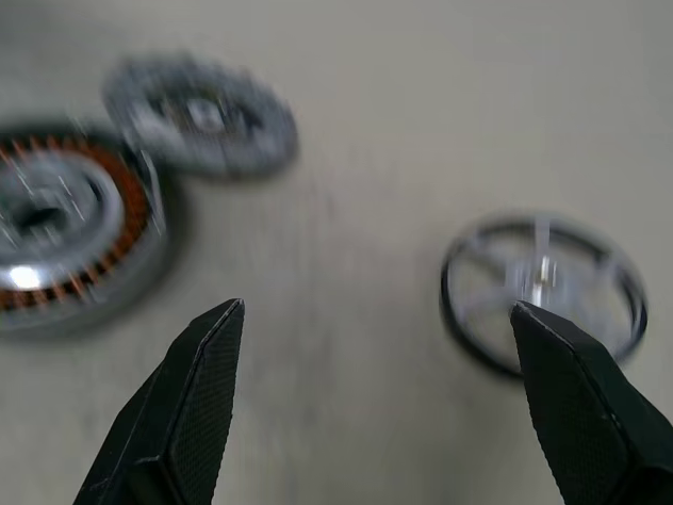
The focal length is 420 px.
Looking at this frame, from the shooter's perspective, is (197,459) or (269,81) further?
(269,81)

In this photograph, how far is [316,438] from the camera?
124 mm

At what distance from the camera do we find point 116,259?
144 millimetres

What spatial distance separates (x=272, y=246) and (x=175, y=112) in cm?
8.0

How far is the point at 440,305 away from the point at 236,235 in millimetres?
86

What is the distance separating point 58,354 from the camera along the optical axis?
5.30 inches

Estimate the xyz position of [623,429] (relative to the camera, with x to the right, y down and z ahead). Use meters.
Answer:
(0.043, 0.027, 0.063)

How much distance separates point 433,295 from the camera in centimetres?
16.9

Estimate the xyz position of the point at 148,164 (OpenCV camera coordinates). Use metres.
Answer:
(-0.076, -0.036, 0.168)

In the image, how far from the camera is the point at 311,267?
0.553ft

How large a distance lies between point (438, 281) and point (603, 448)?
0.354 ft

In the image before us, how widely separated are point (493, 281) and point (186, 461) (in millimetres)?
141

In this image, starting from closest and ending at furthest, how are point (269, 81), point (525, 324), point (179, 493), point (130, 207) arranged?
point (179, 493)
point (525, 324)
point (130, 207)
point (269, 81)

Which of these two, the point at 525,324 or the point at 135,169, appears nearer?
the point at 525,324

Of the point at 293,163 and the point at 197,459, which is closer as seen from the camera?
the point at 197,459

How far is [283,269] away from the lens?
166 millimetres

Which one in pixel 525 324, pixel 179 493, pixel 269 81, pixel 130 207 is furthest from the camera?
pixel 269 81

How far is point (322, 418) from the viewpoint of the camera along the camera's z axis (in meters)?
0.13

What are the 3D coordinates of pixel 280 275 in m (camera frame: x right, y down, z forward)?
(-0.022, 0.009, 0.164)

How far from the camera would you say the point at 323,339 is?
15.0 cm

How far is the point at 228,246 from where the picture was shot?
0.545 ft

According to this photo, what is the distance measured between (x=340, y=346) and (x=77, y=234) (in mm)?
100

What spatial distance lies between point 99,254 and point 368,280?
0.10 metres
